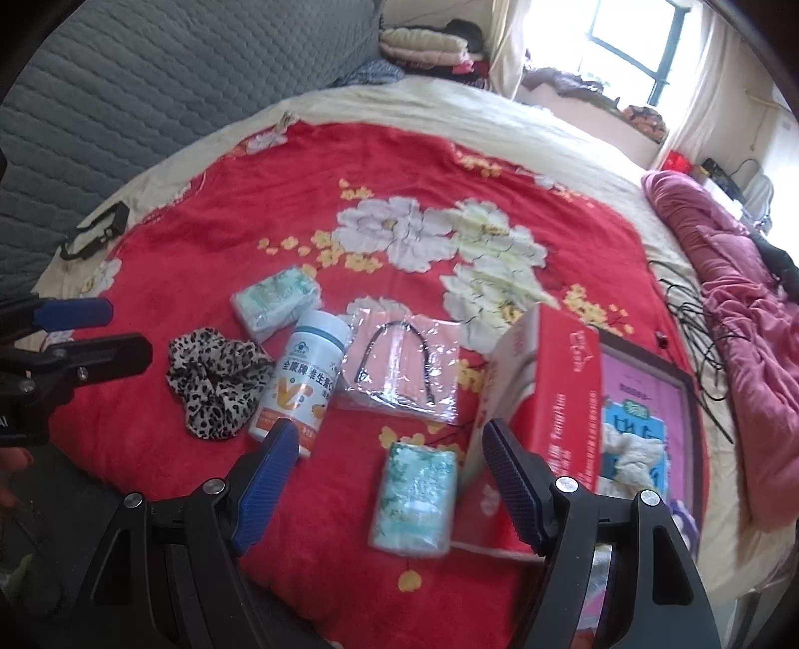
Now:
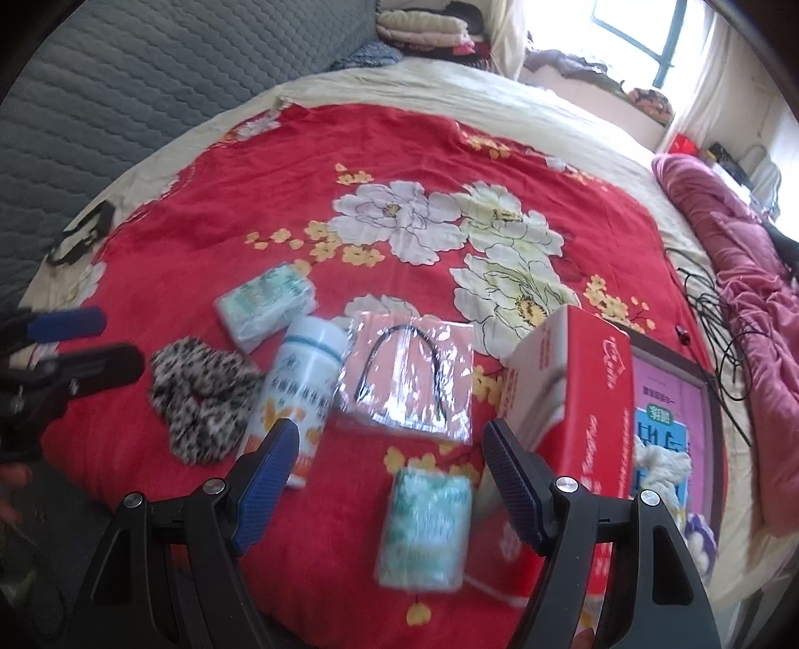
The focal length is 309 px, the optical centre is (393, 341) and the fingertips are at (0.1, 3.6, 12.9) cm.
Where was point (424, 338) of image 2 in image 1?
[416, 333]
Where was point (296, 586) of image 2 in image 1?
[295, 555]
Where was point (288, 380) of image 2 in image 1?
[298, 362]
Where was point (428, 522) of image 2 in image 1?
[418, 492]
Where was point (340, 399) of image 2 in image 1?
[342, 382]
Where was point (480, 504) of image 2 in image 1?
[465, 477]
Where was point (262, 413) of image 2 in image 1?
[274, 390]
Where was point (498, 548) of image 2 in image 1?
[480, 508]
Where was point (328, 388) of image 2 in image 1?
[333, 370]
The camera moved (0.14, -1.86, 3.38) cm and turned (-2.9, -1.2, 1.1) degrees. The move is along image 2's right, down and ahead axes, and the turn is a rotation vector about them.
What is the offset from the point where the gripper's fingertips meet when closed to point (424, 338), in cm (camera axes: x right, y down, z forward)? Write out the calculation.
Same point in image 1: (416, 333)
Lens distortion: small
Without the rotation = (416, 333) rotated by (2.9, 1.2, -1.1) degrees = (422, 317)
Parallax in y = 317 − 338 = -21 px
Pixels from centre = 317 − 341 = -24 px
Depth = (focal length × move down − pixels from centre × move ahead) ÷ parallax = (309 × (-1.86) − (-24) × 3.38) ÷ (-21) = (-574.74 − (-81.12)) ÷ (-21) = -493.62 ÷ (-21) = 23.5 cm
Right of the camera = (x − centre x) × depth ÷ focal length = (424 − 393) × 23.5 ÷ 309 = 2.4 cm
Down from the camera = (y − centre y) × depth ÷ focal length = (338 − 341) × 23.5 ÷ 309 = -0.2 cm
From the fingertips = (right, down, depth) − fingertips = (2.4, -0.2, 23.5) − (0.1, 3.6, 12.9) = (2.3, -3.8, 10.6) cm
Between the fingers? no
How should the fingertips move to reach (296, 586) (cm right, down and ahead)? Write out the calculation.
Same point in image 1: (295, 555)
Lens distortion: too large to triangulate
Depth ≈ 14.8 cm
Right of the camera ≈ -6.3 cm
Down from the camera ≈ 16.1 cm
From the fingertips = (right, down, depth) − fingertips = (-6.3, 16.1, 14.8) − (0.1, 3.6, 12.9) = (-6.4, 12.5, 1.9) cm
Between the fingers? no
